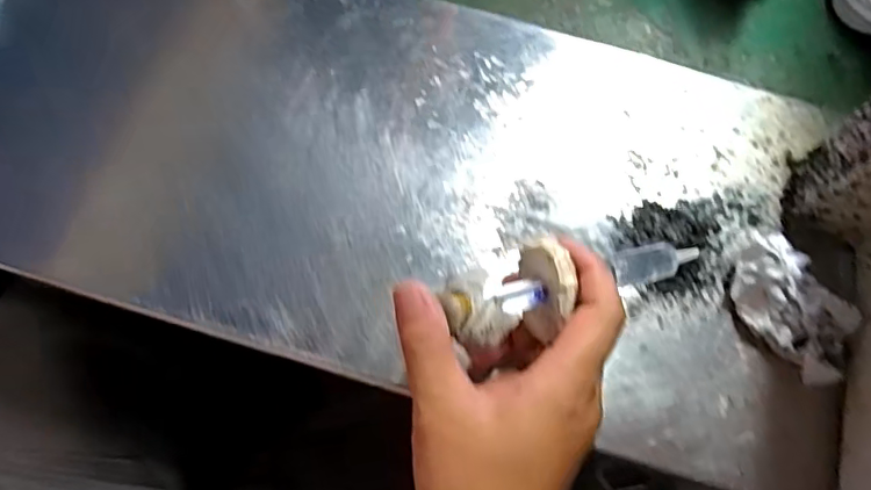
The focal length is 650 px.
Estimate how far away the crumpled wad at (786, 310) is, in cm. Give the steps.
Endpoints: (733, 256), (845, 369)
Actual size ≈ 8.4 cm
Size in pixels = √((845 - 733)² + (369 - 256)²) = 159 px
Depth = focal length · actual size / size in pixels = 650 · 8.4 / 159 = 34.3 cm
